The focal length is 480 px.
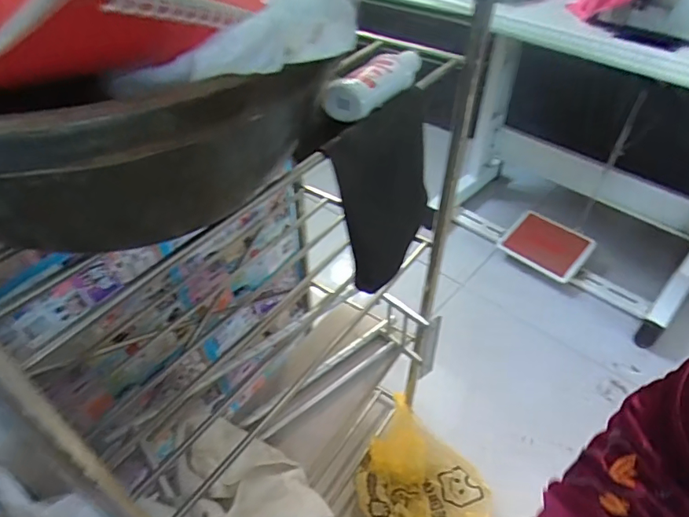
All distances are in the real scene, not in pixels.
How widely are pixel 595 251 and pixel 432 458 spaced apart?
3.322 feet

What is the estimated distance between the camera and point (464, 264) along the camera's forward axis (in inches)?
65.99

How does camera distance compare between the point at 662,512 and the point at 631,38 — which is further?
the point at 631,38

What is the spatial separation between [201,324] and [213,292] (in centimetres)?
6.9

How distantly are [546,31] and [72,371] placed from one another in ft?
4.737

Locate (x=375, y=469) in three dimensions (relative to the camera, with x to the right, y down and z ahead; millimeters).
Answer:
(71, 478, 1097)

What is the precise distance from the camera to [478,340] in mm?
1498

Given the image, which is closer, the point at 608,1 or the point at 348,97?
the point at 348,97

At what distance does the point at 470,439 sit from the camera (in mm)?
1237

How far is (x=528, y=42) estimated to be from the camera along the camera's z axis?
1.376m

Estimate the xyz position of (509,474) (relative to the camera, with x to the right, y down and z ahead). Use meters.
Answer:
(0.391, 0.511, 1.147)

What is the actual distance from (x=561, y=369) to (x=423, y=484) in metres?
0.569

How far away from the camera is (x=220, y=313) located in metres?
0.977

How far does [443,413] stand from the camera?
1.326 meters

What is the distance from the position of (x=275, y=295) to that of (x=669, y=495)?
34.73 inches

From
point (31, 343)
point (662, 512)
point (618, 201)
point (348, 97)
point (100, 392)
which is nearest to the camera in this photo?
point (662, 512)

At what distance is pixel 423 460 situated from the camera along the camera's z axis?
111.8cm

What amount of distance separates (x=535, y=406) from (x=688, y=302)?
2.213 ft

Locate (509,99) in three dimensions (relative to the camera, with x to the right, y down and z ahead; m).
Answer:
(0.613, -0.591, 1.799)

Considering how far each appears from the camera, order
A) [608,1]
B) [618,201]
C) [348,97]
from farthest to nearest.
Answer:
[618,201] → [608,1] → [348,97]

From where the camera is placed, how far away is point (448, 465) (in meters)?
1.127

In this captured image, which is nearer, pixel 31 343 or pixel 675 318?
pixel 31 343

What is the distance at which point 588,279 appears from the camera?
5.429 ft
